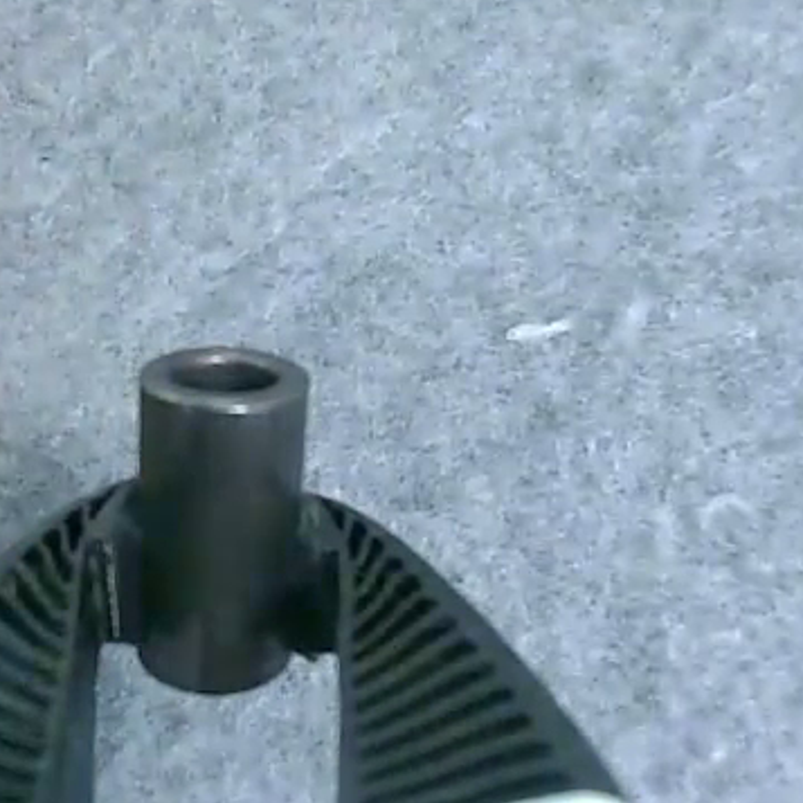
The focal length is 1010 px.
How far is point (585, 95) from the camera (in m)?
0.223
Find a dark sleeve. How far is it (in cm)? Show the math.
Location: (217, 459)
Opposite edges: (209, 694), (229, 348)
Size in the image = sqrt((229 - 209)**2 + (694 - 348)**2) = 347 px
Real size ~ 4.1 cm
Distance from the camera = focal length * real size / size in the image = 1010 * 4.1 / 347 = 11.9 cm
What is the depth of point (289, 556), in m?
0.120
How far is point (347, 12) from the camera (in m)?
0.243
